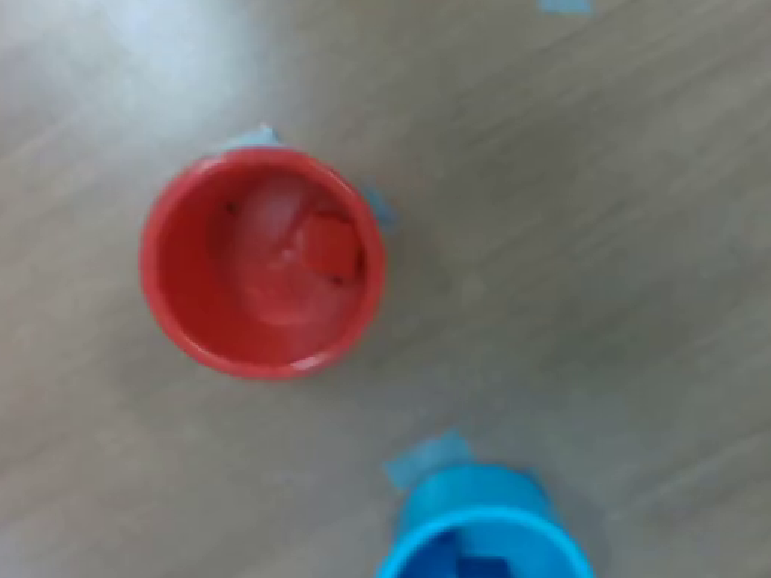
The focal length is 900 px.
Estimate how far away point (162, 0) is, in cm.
40.4
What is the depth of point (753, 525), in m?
0.484
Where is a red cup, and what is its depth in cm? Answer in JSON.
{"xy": [262, 262], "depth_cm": 42.8}
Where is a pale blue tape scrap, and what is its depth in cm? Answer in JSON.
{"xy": [437, 452], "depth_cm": 46.3}
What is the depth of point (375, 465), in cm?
46.3
